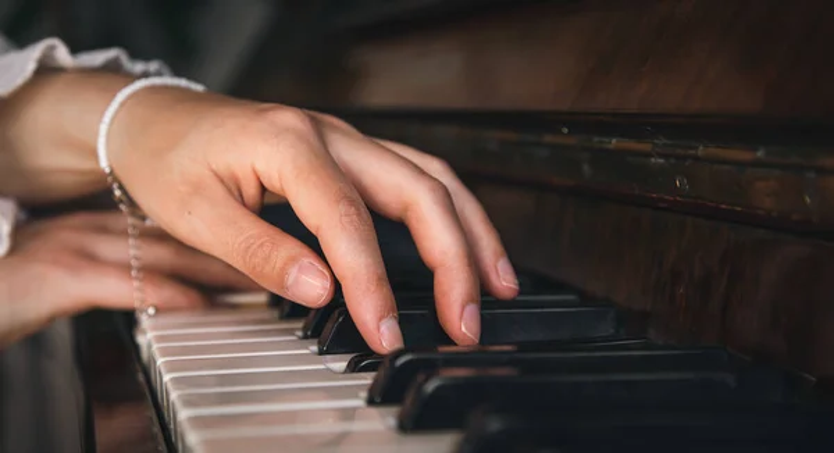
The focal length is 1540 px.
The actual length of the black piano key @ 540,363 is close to 3.4 inches.
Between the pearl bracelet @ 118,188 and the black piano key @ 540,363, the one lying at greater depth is the pearl bracelet.
